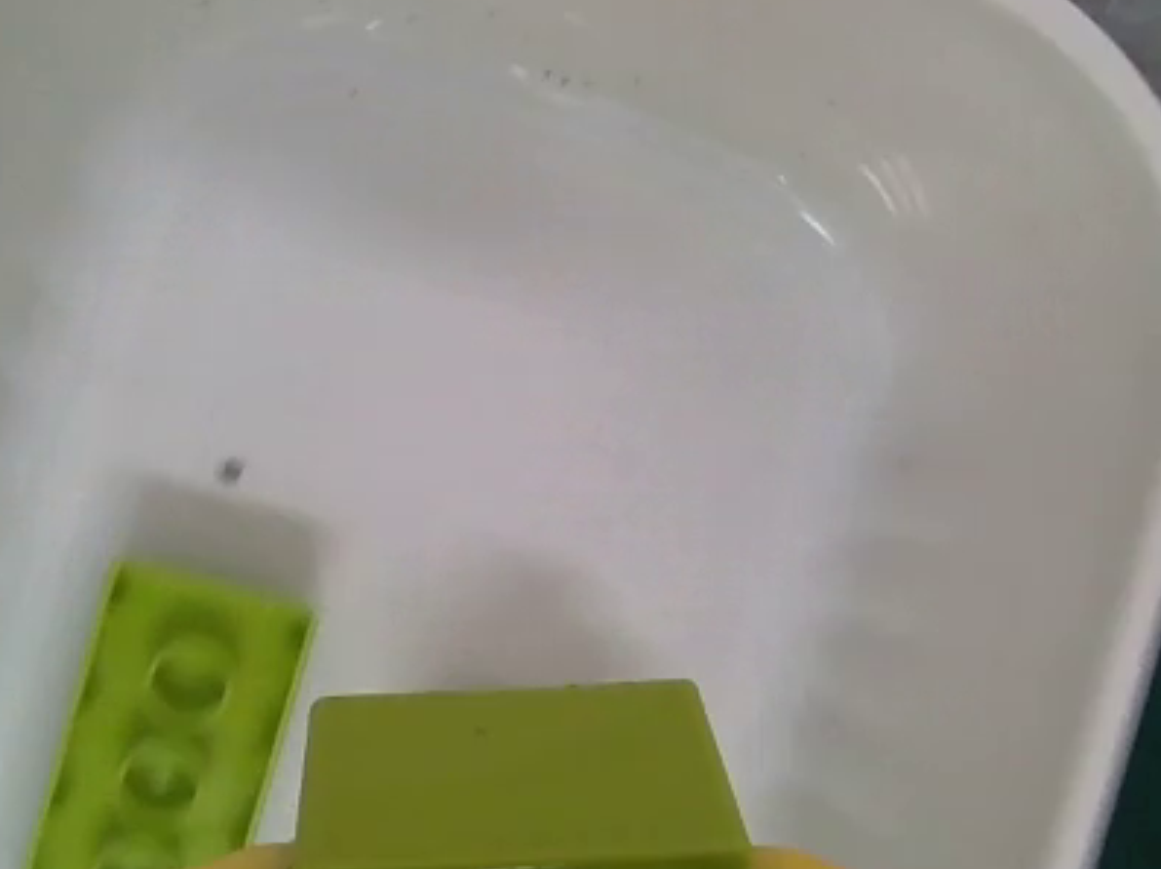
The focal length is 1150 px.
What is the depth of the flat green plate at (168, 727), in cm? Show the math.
Real size ≈ 3.1 cm
Opposite edges: (63, 749), (259, 806)
Size in the image = √((259 - 63)² + (806 - 749)²) = 204 px
Depth = focal length · real size / size in the image = 1150 · 3.1 / 204 = 17.5 cm
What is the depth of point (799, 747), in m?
0.21
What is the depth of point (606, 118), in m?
0.19
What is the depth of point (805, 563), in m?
0.20
